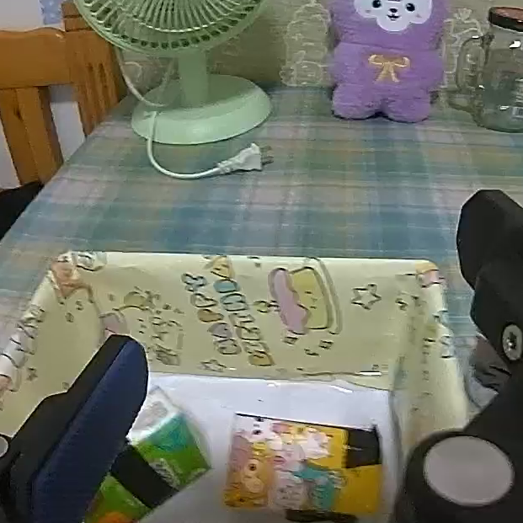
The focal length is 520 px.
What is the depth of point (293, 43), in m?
0.676
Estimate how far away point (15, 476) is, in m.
0.062
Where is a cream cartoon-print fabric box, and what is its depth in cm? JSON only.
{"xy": [249, 292], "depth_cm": 25.5}
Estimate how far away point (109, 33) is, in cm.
44.6
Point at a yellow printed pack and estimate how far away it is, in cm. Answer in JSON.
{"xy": [300, 467], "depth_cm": 21.9}
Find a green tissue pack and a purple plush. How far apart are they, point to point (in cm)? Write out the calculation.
Green tissue pack: at (158, 451), depth ≈ 20.6 cm
Purple plush: at (388, 39), depth ≈ 57.1 cm
Gap across the image ≈ 32.7 cm
Depth gap = 57.1 − 20.6 = 36.5 cm
Distance = √(gap across the image² + depth gap²) = √(32.7² + 36.5²) = 49.0 cm
